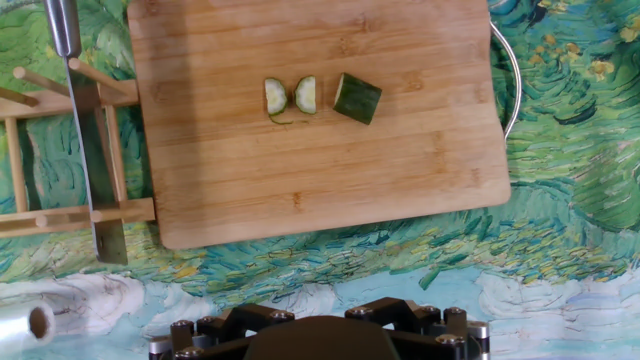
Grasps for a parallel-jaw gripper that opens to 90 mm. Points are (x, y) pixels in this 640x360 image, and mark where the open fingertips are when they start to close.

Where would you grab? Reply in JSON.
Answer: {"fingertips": [[326, 89], [386, 110]]}

